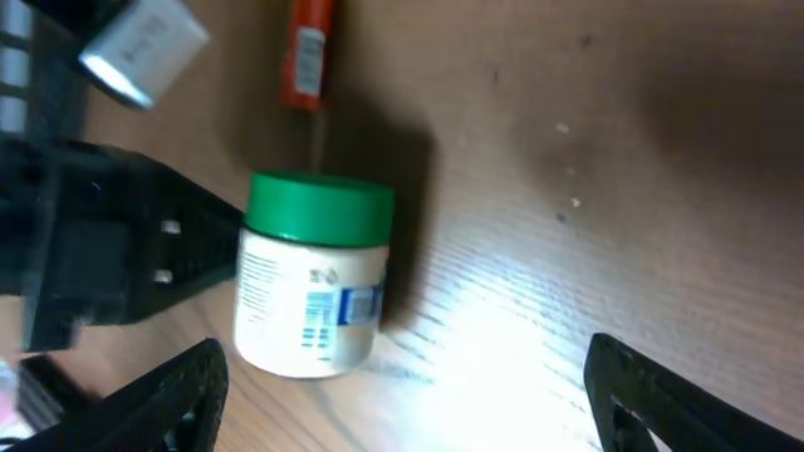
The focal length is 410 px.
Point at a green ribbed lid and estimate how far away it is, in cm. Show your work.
Position in the image: (317, 209)
Edge pixels: (250, 200), (391, 219)
Apparent span = √((391 - 250)² + (219 - 200)²) = 142 px
True span ≈ 6.0 cm
Depth = focal length × true span / apparent span = 410 × 6.0 / 142 = 17.3 cm
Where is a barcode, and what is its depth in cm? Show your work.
Position in the image: (310, 37)
Edge pixels: (306, 94), (312, 27)
Apparent span = √((312 - 306)² + (94 - 27)²) = 67 px
True span ≈ 3.4 cm
Depth = focal length × true span / apparent span = 410 × 3.4 / 67 = 20.8 cm
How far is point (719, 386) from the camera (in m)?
0.15
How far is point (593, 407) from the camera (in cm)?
9.3
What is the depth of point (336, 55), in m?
0.22
